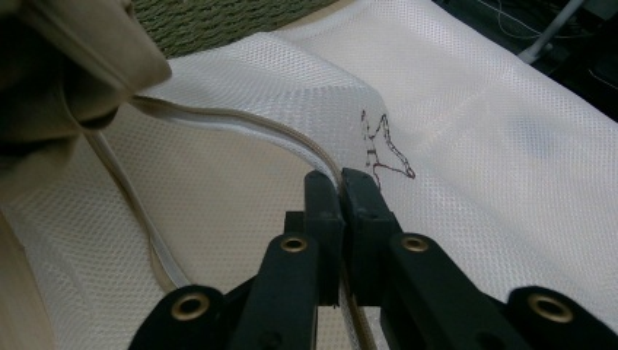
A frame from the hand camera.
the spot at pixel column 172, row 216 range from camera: 22.2cm
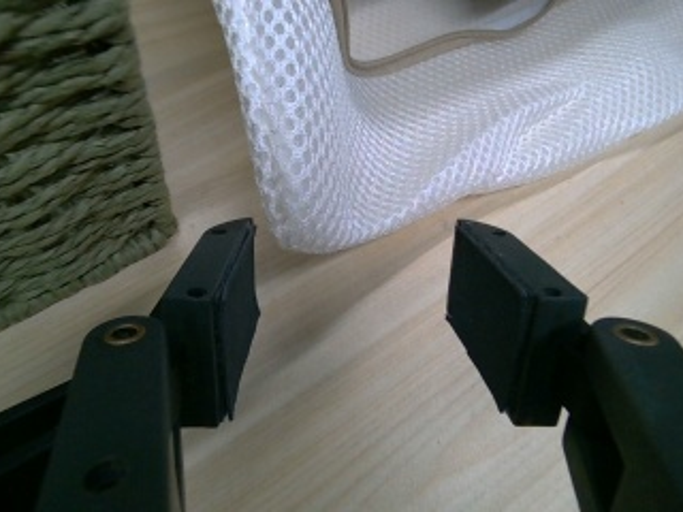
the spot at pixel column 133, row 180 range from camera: 11.2cm
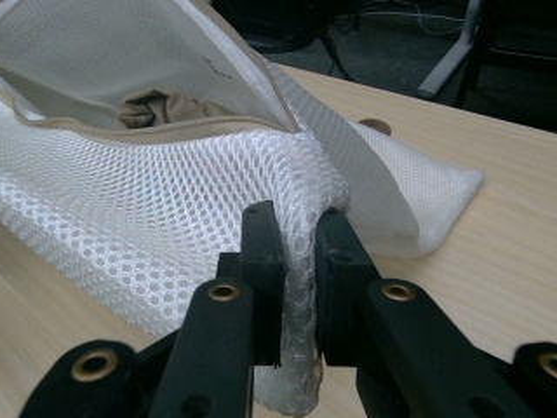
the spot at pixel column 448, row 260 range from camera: 37.1cm
